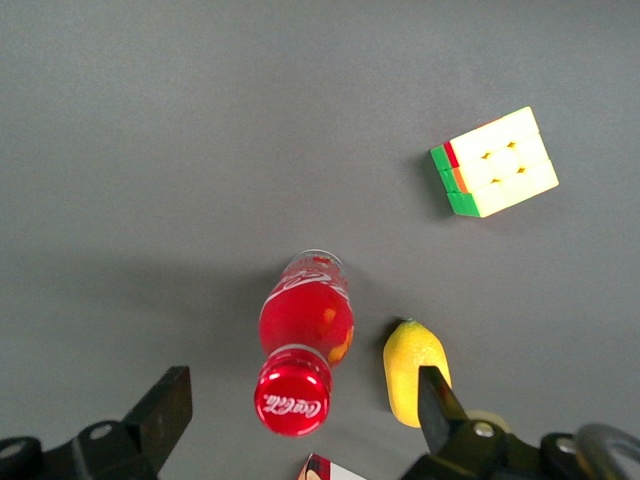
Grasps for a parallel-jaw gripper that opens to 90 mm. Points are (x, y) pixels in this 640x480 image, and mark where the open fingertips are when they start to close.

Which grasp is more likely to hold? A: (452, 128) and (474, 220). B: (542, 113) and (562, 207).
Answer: A

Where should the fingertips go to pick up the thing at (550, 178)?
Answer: [[458, 122], [503, 212]]

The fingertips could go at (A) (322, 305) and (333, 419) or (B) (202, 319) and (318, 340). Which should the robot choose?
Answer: A

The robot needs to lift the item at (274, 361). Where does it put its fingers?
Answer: [[240, 356], [355, 374]]

